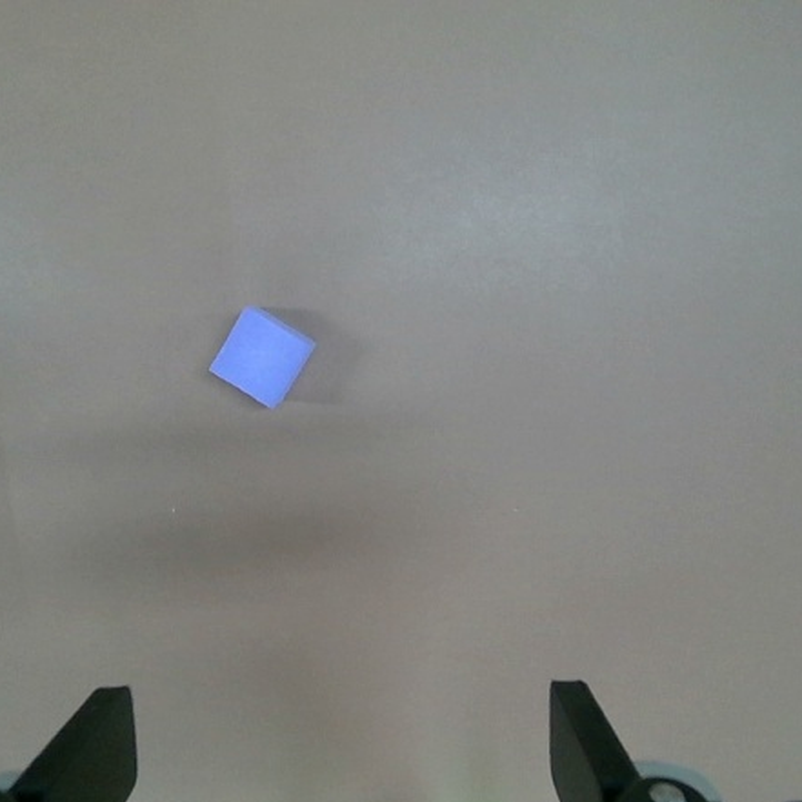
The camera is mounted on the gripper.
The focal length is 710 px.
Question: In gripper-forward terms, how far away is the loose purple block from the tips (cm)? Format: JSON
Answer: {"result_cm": 40.7}

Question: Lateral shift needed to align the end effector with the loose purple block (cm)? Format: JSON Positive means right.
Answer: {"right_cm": -8.7}

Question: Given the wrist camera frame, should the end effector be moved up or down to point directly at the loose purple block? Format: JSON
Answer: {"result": "up"}

